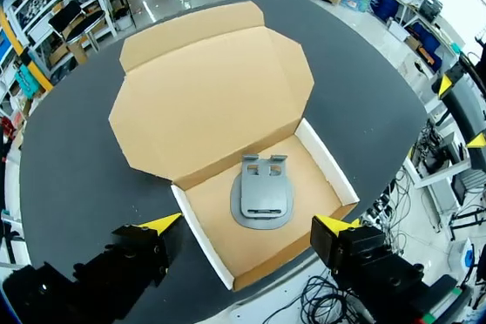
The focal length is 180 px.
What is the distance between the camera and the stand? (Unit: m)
0.220
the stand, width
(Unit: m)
0.083
